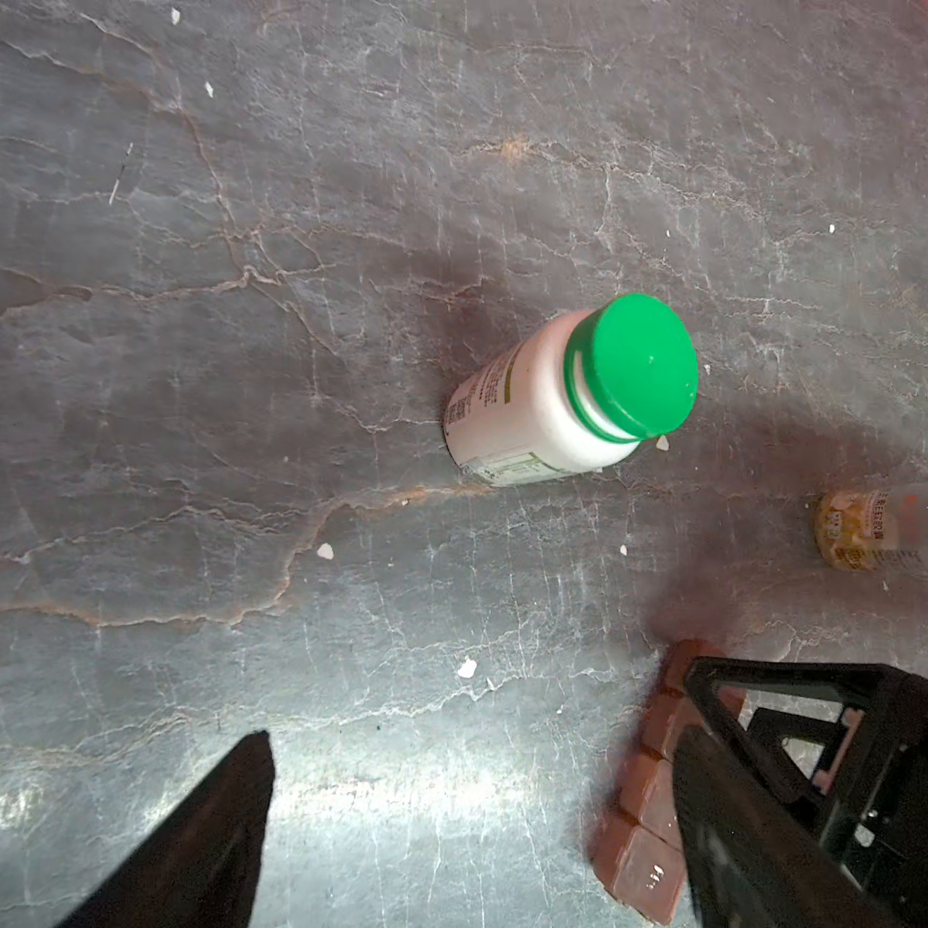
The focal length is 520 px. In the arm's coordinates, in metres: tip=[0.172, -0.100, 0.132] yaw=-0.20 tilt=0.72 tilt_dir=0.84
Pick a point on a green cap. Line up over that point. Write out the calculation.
Green cap: pixel (630, 342)
Spot straight below the gripper: (336, 641)
Gap right in the picture ≈ 0.060 m
Gap up in the picture ≈ 0.090 m
Picture right, in the arm's axes = (cos(yaw), sin(yaw)) = (cos(-0.20), sin(-0.20)) = (0.980, -0.199)
Picture up, in the arm's axes = (-sin(yaw), cos(yaw)) = (0.199, 0.980)
Move = gap right × picture right + gap up × picture up = 0.060 × (0.980, -0.199) + 0.090 × (0.199, 0.980) = (0.077, 0.076) m
New position = tip + move = (0.172, -0.100) + (0.077, 0.076) = (0.249, -0.024) m
Distance to move = √(0.077² + 0.076²) = 0.108 m
Lined up before the move (within 0.02 m)? 0.108 ≥ 0.02, so no
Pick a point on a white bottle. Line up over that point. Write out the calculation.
White bottle: pixel (595, 384)
Spot straight below the gripper: (336, 641)
Gap right in the picture ≈ 0.050 m
Gap up in the picture ≈ 0.077 m
Picture right, in the arm's axes = (cos(yaw), sin(yaw)) = (cos(-0.20), sin(-0.20)) = (0.980, -0.199)
Picture up, in the arm's axes = (-sin(yaw), cos(yaw)) = (0.199, 0.980)
Move = gap right × picture right + gap up × picture up = 0.050 × (0.980, -0.199) + 0.077 × (0.199, 0.980) = (0.064, 0.066) m
New position = tip + move = (0.172, -0.100) + (0.064, 0.066) = (0.236, -0.034) m
Distance to move = √(0.064² + 0.066²) = 0.092 m
Lined up before the move (within 0.02 m)? 0.092 ≥ 0.02, so no
